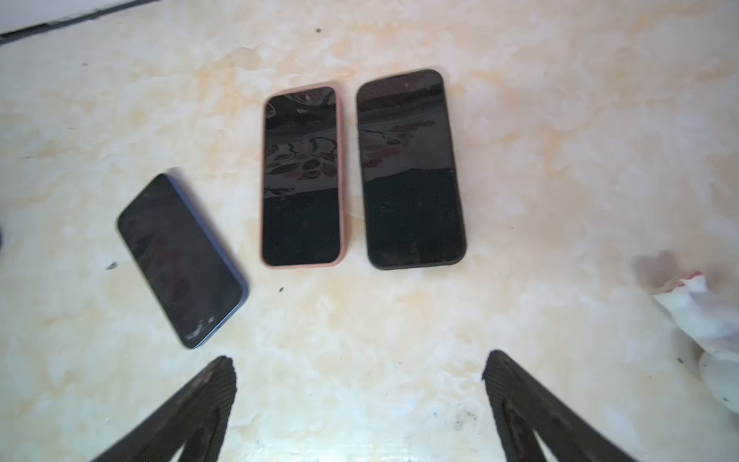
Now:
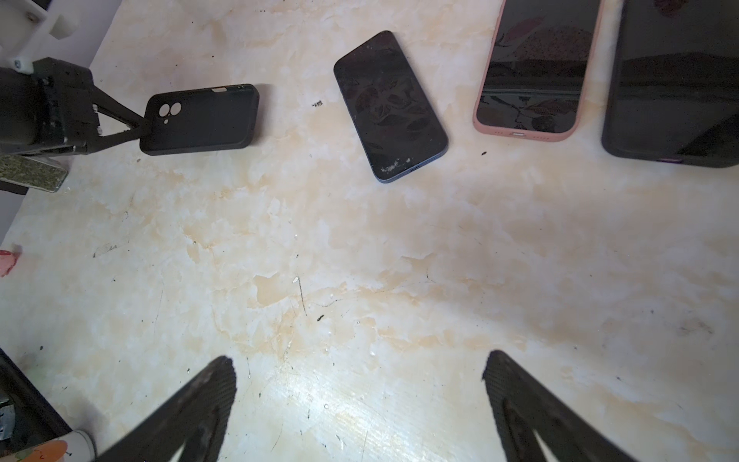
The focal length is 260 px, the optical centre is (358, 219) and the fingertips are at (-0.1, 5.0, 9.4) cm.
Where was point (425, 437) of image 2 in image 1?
out of view
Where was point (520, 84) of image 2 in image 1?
[293, 216]
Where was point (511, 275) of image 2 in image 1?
[327, 415]
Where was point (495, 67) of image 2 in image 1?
[268, 201]
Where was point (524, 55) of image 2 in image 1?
[288, 189]
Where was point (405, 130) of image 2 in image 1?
[200, 286]
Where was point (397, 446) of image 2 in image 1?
out of view
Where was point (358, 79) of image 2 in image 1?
[144, 234]
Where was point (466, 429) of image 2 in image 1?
out of view
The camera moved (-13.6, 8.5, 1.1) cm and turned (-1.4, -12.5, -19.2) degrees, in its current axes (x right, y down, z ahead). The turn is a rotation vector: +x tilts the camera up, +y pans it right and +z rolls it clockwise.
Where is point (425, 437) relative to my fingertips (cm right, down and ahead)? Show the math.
Match in image 1: out of view, so can't triangulate
Estimated depth: about 18.3 cm
Right of the camera: about 4.8 cm
Down from the camera: about 14.4 cm
From the fingertips = (right, down, depth) - fingertips = (4.8, 14.4, 18.3) - (-0.1, 5.0, 9.4) = (4.9, 9.4, 8.9) cm
Between the fingers? no
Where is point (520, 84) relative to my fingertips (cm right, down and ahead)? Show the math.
Match in image 1: (293, 216)
Lens distortion: small
Corrected for the turn = (293, 216) rotated by (1.4, 12.5, 19.2) degrees = (355, 199)
Disparity in x = 355 - 520 = -165 px
Pixels from centre = 355 - 358 = -3 px
Depth = (focal length * move right - pixels from centre * move ahead) / disparity = (260 * (-13.6) - (-3) * 1.1) / (-165) = (-3536 - (-3.3)) / (-165) = -3532.7 / (-165) = 21.4 cm
Right of the camera: about 13.4 cm
Down from the camera: about -10.5 cm
From the fingertips = (right, down, depth) - fingertips = (13.4, -10.5, 21.4) - (-0.1, 5.0, 9.4) = (13.5, -15.5, 12.0) cm
Between the fingers? no
